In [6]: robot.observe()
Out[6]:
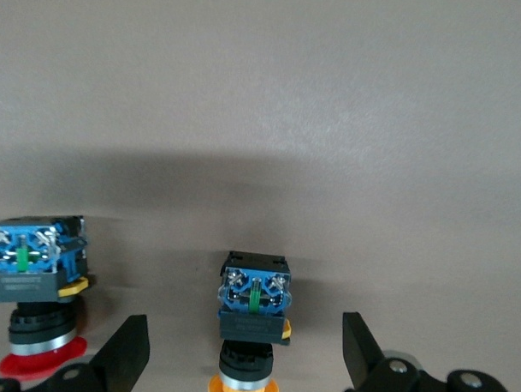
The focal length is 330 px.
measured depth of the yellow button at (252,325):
0.173 m.
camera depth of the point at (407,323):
0.202 m.
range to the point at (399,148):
0.187 m.
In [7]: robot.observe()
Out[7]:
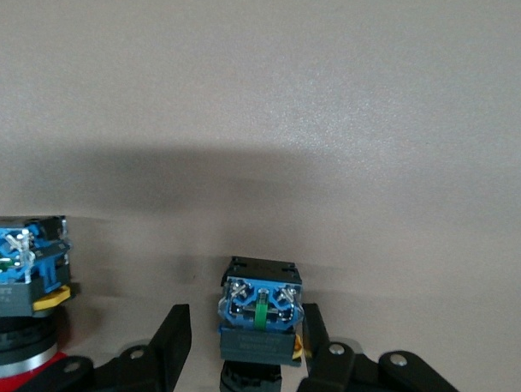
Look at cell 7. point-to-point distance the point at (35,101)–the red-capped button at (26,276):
0.080 m.
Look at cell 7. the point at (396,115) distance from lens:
0.161 m.
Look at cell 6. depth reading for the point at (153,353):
0.202 m.
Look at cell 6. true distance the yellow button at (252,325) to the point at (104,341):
0.097 m.
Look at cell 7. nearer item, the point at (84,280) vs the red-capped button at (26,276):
The red-capped button at (26,276).
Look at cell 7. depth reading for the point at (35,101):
0.158 m.
